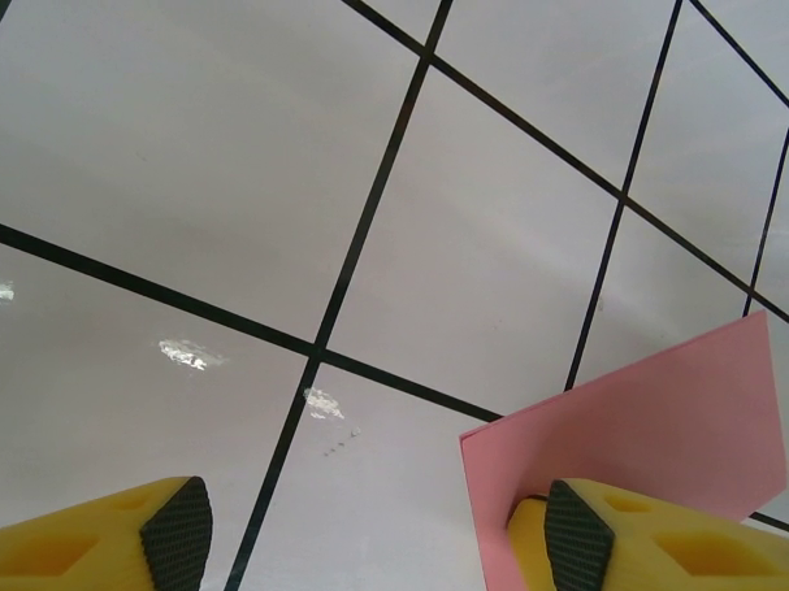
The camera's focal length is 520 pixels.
<question>In which lateral direction, left or right, does the pink paper @ (677, 427) sit relative to the gripper? Answer in JSON.</question>
<answer>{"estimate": "right"}</answer>
